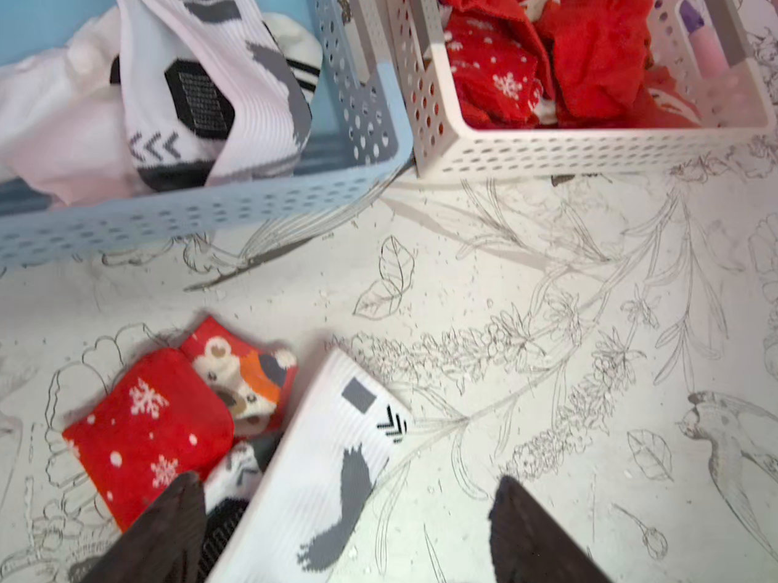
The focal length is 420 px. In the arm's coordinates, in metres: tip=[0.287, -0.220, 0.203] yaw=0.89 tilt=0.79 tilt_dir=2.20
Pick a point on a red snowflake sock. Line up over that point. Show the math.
Red snowflake sock: at (149, 432)
Going straight down, the gripper lands at: (279, 433)
Error right in the picture ≈ -0.073 m
Error up in the picture ≈ 0.003 m
Picture right, in the arm's axes = (cos(yaw), sin(yaw)) = (cos(0.89), sin(0.89)) = (0.629, 0.777)
Picture up, in the arm's axes = (-sin(yaw), cos(yaw)) = (-0.777, 0.629)
Move = error right · picture right + error up · picture up = -0.073 · (0.629, 0.777) + 0.003 · (-0.777, 0.629) = (-0.048, -0.055) m
New position = tip + move = (0.287, -0.220) + (-0.048, -0.055) = (0.239, -0.275) m
Length of the move = √((-0.048)² + (-0.055)²) = 0.073 m
Already lined up (within 0.02 m)? 0.073 ≥ 0.02, so no
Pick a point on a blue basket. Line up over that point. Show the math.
Blue basket: at (98, 228)
Going straight down, the gripper lands at: (279, 433)
Error right in the picture ≈ -0.104 m
Error up in the picture ≈ 0.101 m
Picture right, in the arm's axes = (cos(yaw), sin(yaw)) = (cos(0.89), sin(0.89)) = (0.629, 0.777)
Picture up, in the arm's axes = (-sin(yaw), cos(yaw)) = (-0.777, 0.629)
Move = error right · picture right + error up · picture up = -0.104 · (0.629, 0.777) + 0.101 · (-0.777, 0.629) = (-0.144, -0.017) m
New position = tip + move = (0.287, -0.220) + (-0.144, -0.017) = (0.143, -0.237) m
Length of the move = √((-0.144)² + (-0.017)²) = 0.145 m
Already lined up (within 0.02 m)? 0.145 ≥ 0.02, so no
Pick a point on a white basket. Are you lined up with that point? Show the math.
White basket: at (590, 150)
Going straight down, the gripper lands at: (279, 433)
Error right in the picture ≈ 0.218 m
Error up in the picture ≈ 0.185 m
Picture right, in the arm's axes = (cos(yaw), sin(yaw)) = (cos(0.89), sin(0.89)) = (0.629, 0.777)
Picture up, in the arm's axes = (-sin(yaw), cos(yaw)) = (-0.777, 0.629)
Move = error right · picture right + error up · picture up = 0.218 · (0.629, 0.777) + 0.185 · (-0.777, 0.629) = (-0.007, 0.286) m
New position = tip + move = (0.287, -0.220) + (-0.007, 0.286) = (0.280, 0.066) m
Length of the move = √((-0.007)² + 0.286²) = 0.286 m
Lined up (within 0.02 m)? 0.286 ≥ 0.02, so no
